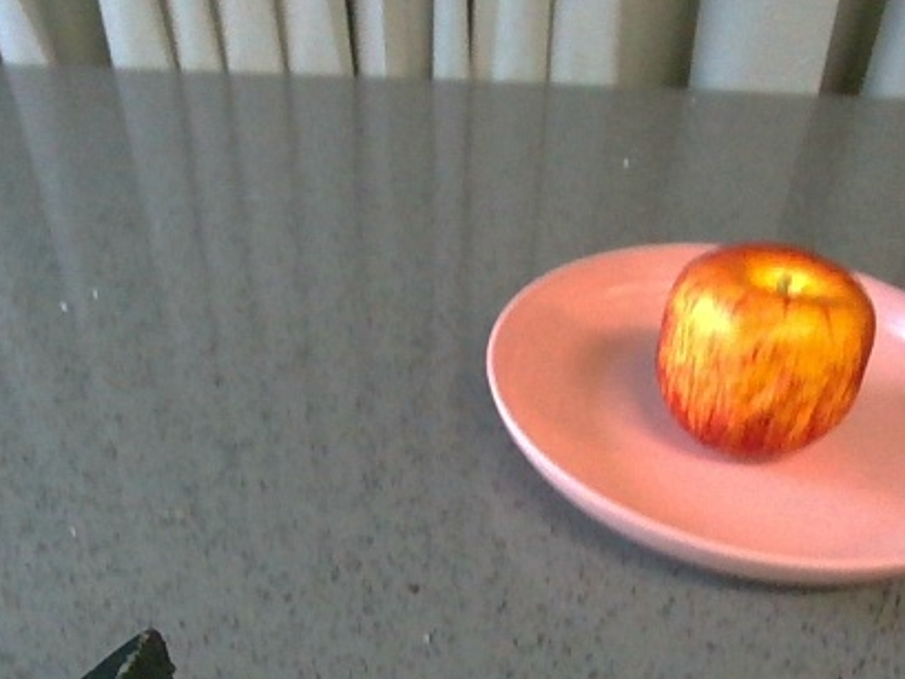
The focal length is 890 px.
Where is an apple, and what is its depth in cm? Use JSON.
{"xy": [768, 324], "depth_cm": 27.6}
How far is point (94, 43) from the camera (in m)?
0.71
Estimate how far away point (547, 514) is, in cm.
30.0
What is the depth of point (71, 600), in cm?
27.0
